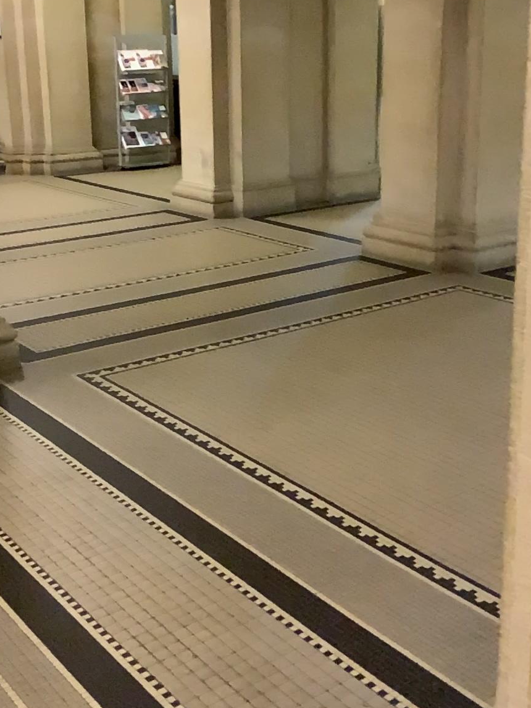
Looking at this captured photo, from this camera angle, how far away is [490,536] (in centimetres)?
324

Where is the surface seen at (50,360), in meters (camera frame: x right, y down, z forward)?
(-1.06, 0.03, 4.85)

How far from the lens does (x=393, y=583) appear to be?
2.97 metres

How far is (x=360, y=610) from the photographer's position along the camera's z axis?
2834 mm

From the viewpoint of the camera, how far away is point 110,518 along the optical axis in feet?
11.0

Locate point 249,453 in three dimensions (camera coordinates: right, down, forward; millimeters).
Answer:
(-62, 381, 3852)

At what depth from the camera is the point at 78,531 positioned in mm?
3271

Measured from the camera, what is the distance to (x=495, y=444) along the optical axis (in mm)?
3941

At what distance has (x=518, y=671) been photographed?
1231 millimetres

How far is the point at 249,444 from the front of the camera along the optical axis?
3.94 meters

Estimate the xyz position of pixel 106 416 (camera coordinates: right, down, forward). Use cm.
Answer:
(-68, 27, 423)

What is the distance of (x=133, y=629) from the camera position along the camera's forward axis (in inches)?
108
